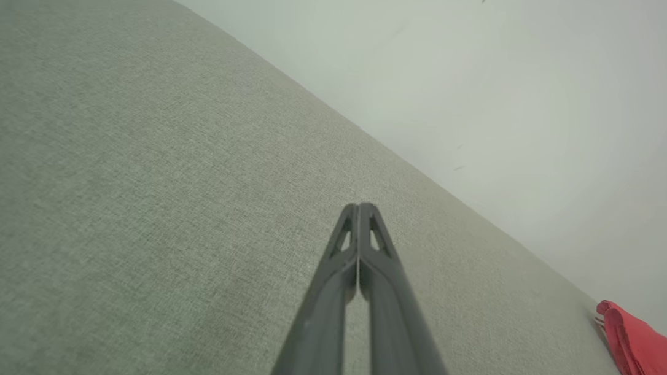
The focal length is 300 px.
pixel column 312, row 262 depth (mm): 211
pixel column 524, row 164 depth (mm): 600
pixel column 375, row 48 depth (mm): 550
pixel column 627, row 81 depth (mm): 490
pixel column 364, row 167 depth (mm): 349
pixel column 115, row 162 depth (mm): 187
